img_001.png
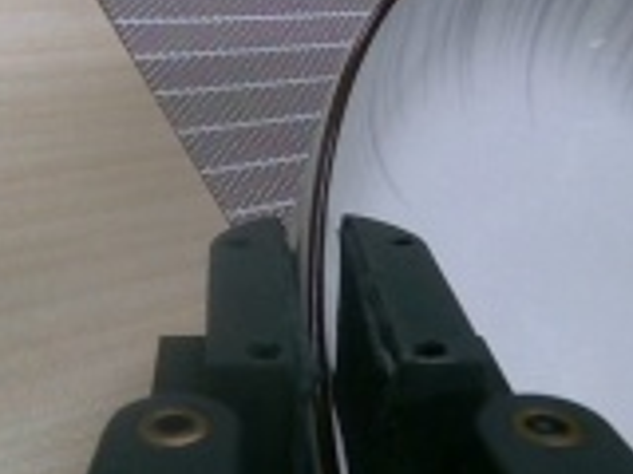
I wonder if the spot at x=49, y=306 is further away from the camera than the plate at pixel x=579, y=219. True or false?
False
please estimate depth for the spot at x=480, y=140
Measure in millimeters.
Approx. 177 millimeters
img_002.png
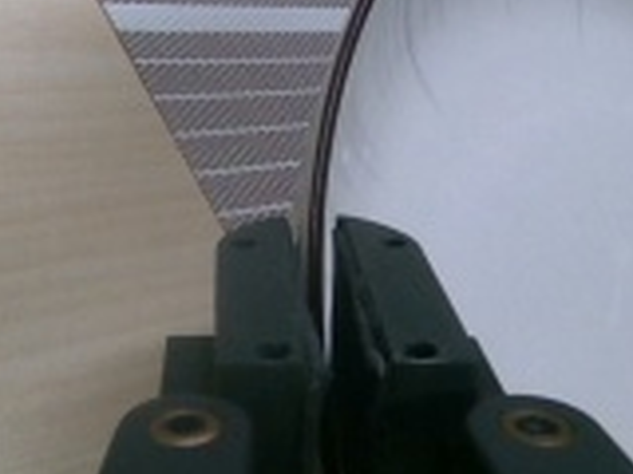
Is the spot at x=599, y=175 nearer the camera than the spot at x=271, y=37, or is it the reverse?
The spot at x=599, y=175
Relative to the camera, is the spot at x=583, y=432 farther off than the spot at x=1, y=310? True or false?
False
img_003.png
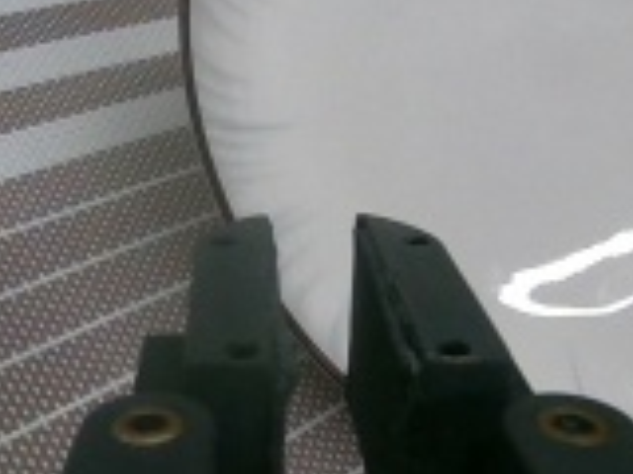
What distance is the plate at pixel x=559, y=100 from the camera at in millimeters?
Approx. 211 millimeters
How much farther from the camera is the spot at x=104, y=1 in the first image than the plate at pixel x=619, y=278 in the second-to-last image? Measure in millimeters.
43 millimeters
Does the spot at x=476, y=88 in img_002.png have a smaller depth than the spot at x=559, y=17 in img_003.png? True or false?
True
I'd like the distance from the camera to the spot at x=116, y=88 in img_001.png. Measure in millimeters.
Approx. 206 millimeters
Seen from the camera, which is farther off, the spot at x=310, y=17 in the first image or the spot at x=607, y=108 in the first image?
The spot at x=310, y=17 in the first image
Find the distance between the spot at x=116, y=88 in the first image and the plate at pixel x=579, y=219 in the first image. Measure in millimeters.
Approx. 111 millimeters
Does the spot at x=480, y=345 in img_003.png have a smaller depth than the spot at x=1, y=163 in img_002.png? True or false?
True
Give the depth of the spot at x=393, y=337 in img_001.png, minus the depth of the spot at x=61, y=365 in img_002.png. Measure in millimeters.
-81 millimeters
